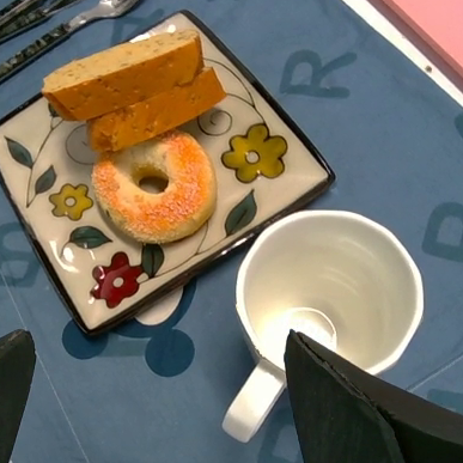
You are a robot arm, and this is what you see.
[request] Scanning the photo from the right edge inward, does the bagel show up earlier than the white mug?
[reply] No.
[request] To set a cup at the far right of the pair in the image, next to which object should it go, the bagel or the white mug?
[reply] The white mug.
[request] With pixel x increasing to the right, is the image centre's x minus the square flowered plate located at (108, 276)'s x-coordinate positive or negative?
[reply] Positive.
